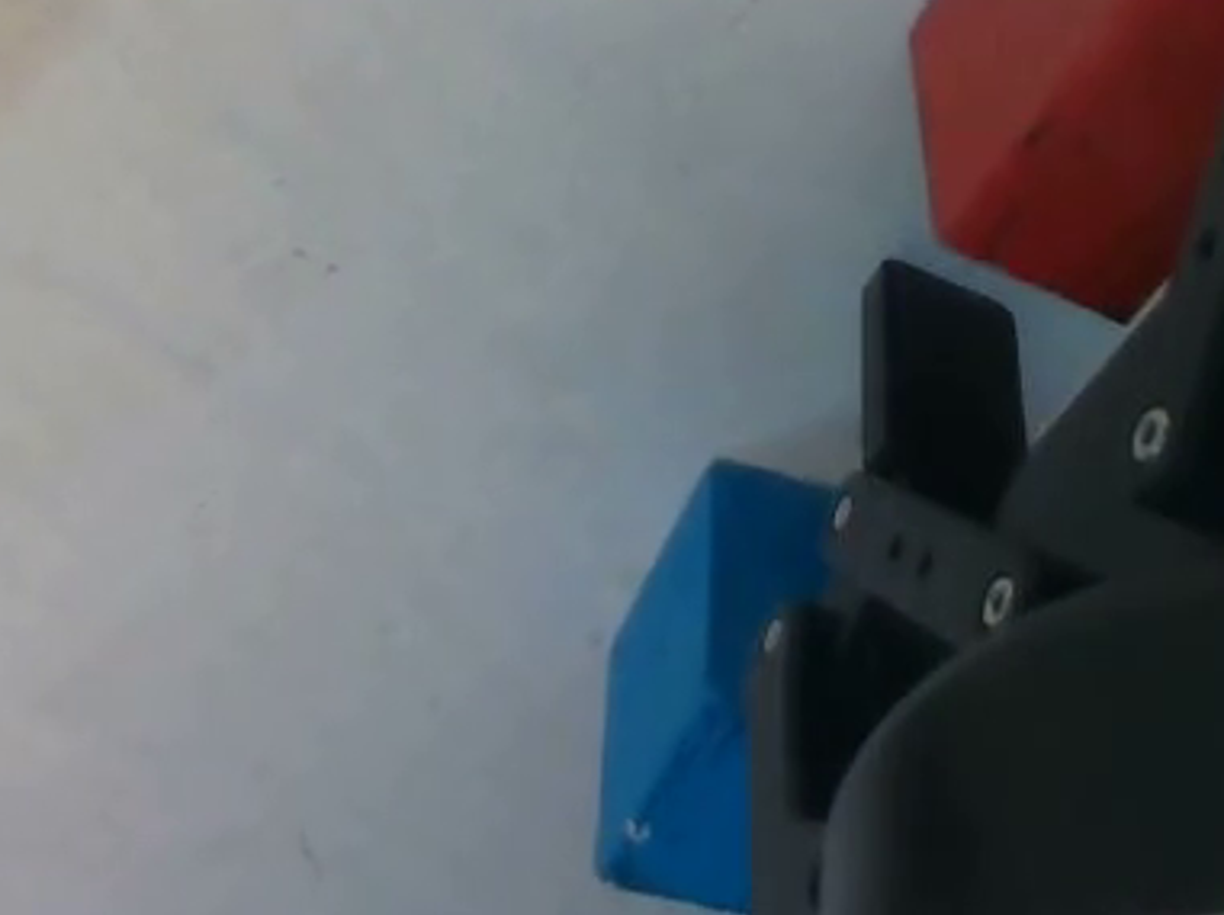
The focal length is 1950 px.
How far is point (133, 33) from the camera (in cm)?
26.1
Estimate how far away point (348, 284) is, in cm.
29.0
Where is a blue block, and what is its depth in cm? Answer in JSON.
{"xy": [743, 557], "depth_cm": 30.1}
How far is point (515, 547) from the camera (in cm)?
32.7
